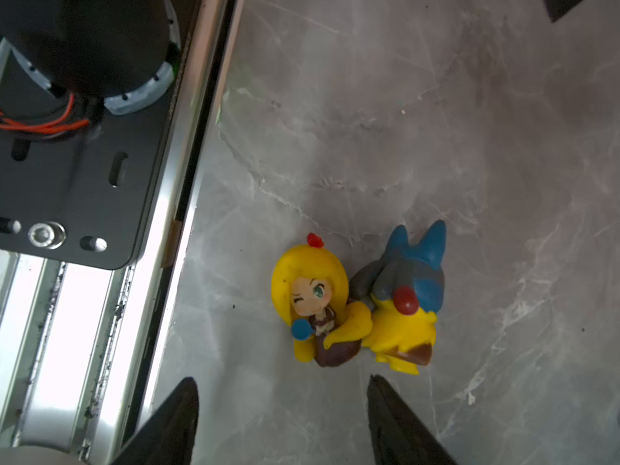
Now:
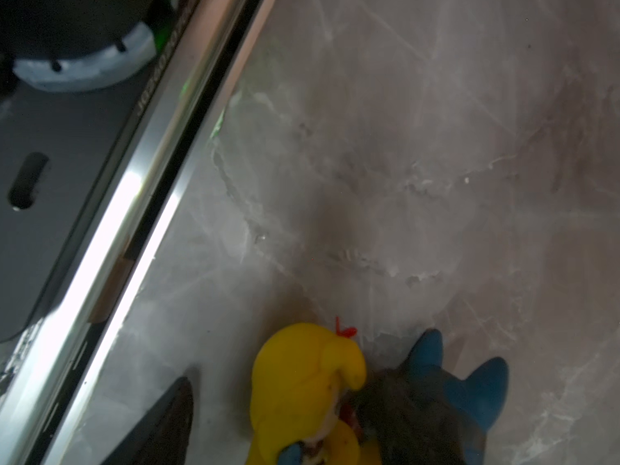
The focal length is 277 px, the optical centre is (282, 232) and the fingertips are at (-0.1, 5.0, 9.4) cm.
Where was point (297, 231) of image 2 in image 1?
[286, 172]
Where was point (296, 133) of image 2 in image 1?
[270, 107]
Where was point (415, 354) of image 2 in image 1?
[390, 243]
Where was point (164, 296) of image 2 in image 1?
[207, 231]
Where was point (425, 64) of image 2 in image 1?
[349, 40]
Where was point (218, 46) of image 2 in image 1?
[208, 66]
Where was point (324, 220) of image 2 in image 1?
[303, 161]
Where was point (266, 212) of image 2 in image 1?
[262, 164]
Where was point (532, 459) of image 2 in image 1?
[521, 318]
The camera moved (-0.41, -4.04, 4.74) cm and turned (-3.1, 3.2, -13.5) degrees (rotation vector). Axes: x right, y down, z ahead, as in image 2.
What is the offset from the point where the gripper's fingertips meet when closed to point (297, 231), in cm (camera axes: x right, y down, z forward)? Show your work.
Match in image 1: (286, 172)
Lens distortion: small
Corrected for the turn = (286, 172) rotated by (3.1, -3.2, 13.5) degrees = (286, 157)
Parallax in y = 157 - 231 = -74 px
Pixels from centre = 157 - 232 = -75 px
Depth = (focal length * move down - pixels from centre * move ahead) / parallax = (277 * (-4.04) - (-75) * 4.74) / (-74) = (-1119.08 - (-355.5)) / (-74) = -763.58 / (-74) = 10.3 cm
Right of the camera = (x - centre x) * depth / focal length = (297 - 282) * 10.3 / 277 = 0.6 cm
Down from the camera = (y - centre y) * depth / focal length = (231 - 232) * 10.3 / 277 = 0.0 cm
Offset = (right, down, depth) - fingertips = (0.6, 0.0, 10.3) - (-0.1, 5.0, 9.4) = (0.7, -5.0, 0.9) cm
Between the fingers? no
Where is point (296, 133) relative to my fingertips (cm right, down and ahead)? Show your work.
Match in image 1: (270, 107)
Lens distortion: small, but non-square pixels can throw off triangulation
Depth by eye ~ 10.8 cm
Right of the camera ~ 0.6 cm
Down from the camera ~ -3.6 cm
Offset = (right, down, depth) - fingertips = (0.6, -3.6, 10.8) - (-0.1, 5.0, 9.4) = (0.7, -8.6, 1.4) cm
Between the fingers? no
